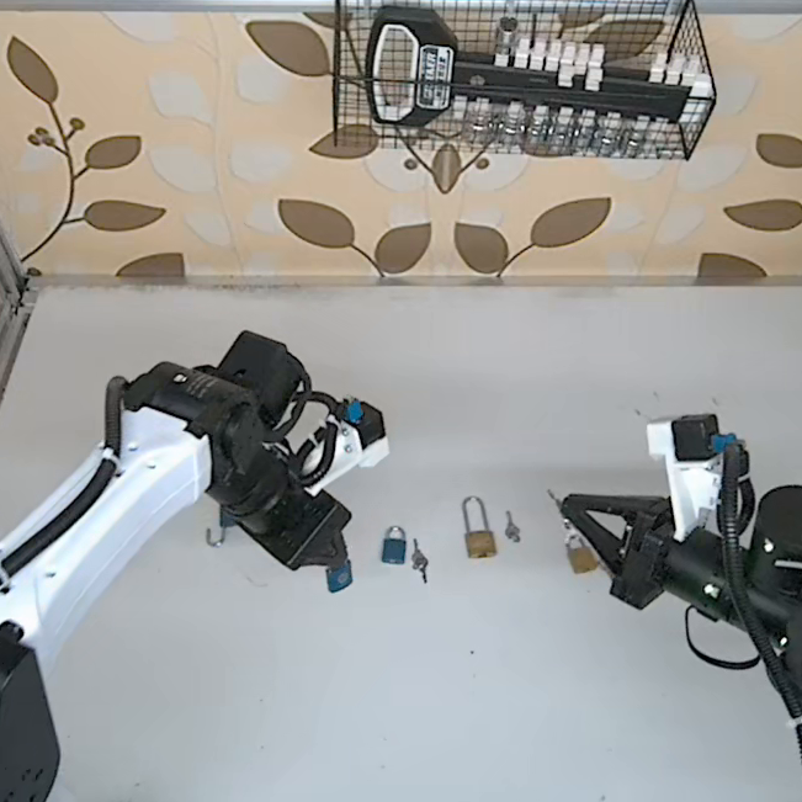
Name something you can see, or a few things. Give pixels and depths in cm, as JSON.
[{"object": "large brass padlock", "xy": [481, 542], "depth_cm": 97.3}, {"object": "black socket tool set", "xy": [531, 94], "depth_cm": 85.4}, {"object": "back black wire basket", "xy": [604, 53], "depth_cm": 83.0}]
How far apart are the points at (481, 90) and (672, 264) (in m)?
0.500
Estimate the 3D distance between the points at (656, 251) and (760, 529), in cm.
69.5
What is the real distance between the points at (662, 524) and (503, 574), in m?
0.304
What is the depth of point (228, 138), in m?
1.085
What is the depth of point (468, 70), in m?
0.859
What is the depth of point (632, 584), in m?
0.680
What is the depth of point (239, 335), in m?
0.698
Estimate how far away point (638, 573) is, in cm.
68.6
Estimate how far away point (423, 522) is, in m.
0.993
